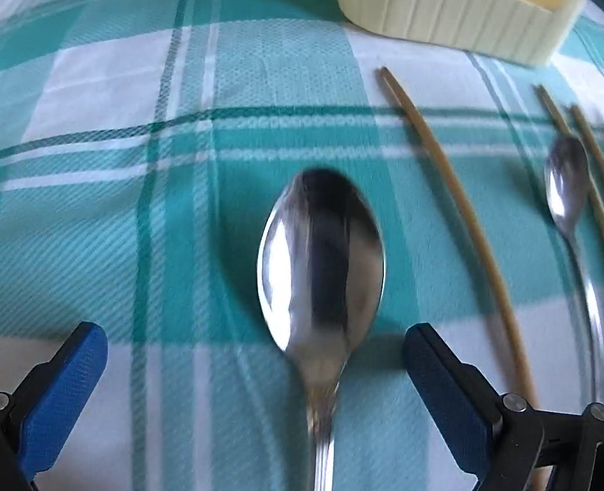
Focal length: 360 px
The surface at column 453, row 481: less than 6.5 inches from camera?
yes
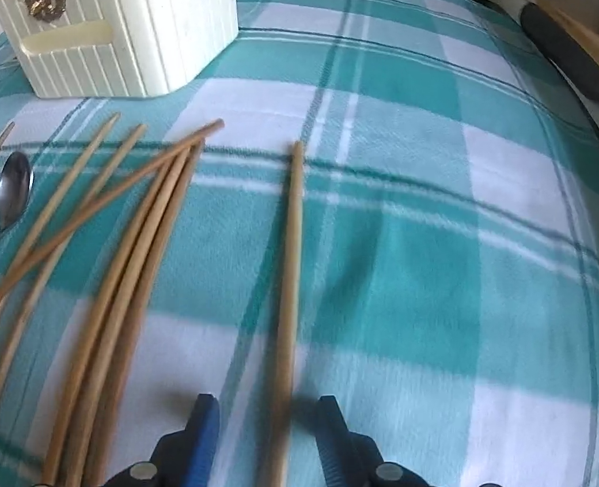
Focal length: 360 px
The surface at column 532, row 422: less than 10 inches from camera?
yes
